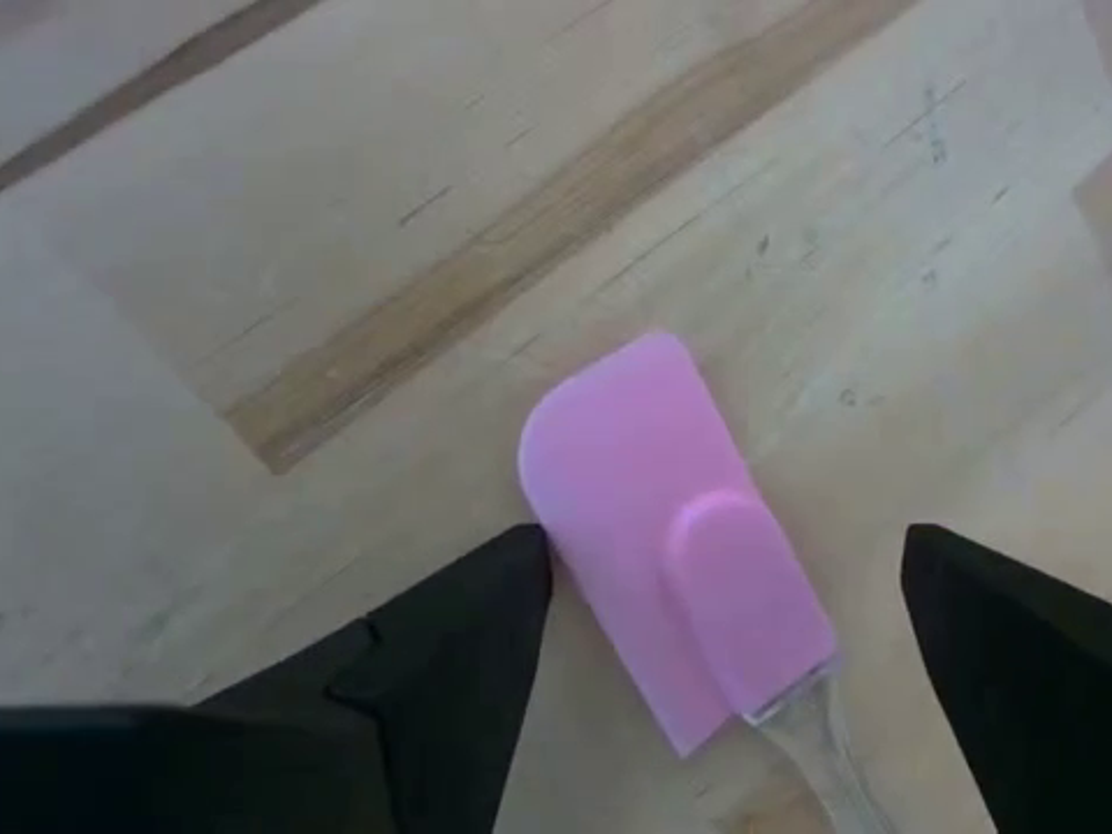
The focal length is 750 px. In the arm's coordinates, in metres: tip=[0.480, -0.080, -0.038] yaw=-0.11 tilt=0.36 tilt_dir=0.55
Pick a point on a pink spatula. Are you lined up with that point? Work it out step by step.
Pink spatula: at (663, 533)
Going straight down, the gripper lands at: (712, 543)
Offset right in the image: about -0.007 m
Offset up in the image: about 0.001 m
Image right, in the arm's axes = (cos(yaw), sin(yaw)) = (cos(-0.11), sin(-0.11)) = (0.994, -0.110)
Image up, in the arm's axes = (-sin(yaw), cos(yaw)) = (0.110, 0.994)
Move = offset right * image right + offset up * image up = -0.007 * (0.994, -0.110) + 0.001 * (0.110, 0.994) = (-0.007, 0.002) m
New position = tip + move = (0.480, -0.080) + (-0.007, 0.002) = (0.473, -0.078) m
Length of the move = sqrt((-0.007)^2 + 0.002^2) = 0.007 m
Lined up (within 0.02 m)? 0.007 < 0.02, so yes
